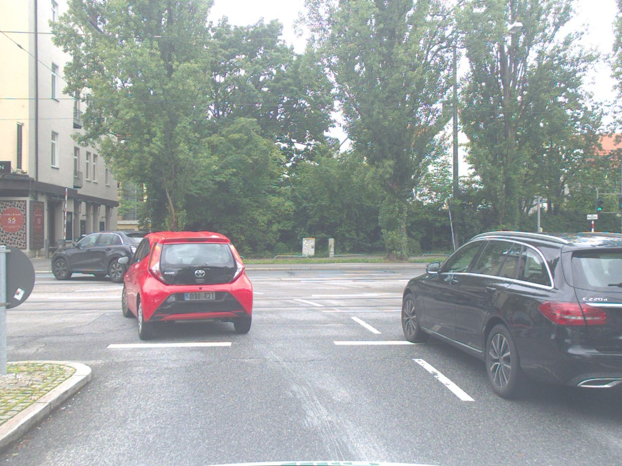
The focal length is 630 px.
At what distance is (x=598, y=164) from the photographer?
128 ft

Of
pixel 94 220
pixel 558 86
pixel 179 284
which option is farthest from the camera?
pixel 94 220

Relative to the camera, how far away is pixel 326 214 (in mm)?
37773

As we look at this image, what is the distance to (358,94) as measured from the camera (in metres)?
28.4

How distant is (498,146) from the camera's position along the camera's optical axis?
37645 millimetres

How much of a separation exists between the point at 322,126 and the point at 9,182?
22.6 metres

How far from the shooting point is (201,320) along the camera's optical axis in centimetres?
850

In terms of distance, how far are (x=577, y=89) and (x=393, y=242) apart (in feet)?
45.2

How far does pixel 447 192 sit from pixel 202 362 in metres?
33.4

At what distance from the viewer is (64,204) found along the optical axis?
42.7 meters

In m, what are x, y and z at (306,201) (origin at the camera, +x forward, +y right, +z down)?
(38.86, -0.29, -1.85)

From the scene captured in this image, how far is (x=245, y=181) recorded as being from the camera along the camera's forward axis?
3871 cm

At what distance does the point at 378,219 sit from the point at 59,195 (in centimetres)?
2123

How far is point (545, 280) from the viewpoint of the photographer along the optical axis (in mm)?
5394

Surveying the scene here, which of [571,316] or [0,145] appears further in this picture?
[0,145]

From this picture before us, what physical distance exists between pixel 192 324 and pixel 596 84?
108ft

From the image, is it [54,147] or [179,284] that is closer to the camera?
[179,284]

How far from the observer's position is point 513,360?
5770 mm

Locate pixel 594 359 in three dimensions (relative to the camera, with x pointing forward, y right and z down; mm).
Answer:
(4667, 2083, 886)

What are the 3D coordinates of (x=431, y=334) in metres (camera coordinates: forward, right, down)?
(8.05, 1.53, 1.24)

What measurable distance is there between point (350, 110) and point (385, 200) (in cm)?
482

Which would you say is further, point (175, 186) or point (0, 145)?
point (0, 145)

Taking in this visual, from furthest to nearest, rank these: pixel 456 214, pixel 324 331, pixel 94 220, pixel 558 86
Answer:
pixel 94 220 → pixel 456 214 → pixel 558 86 → pixel 324 331
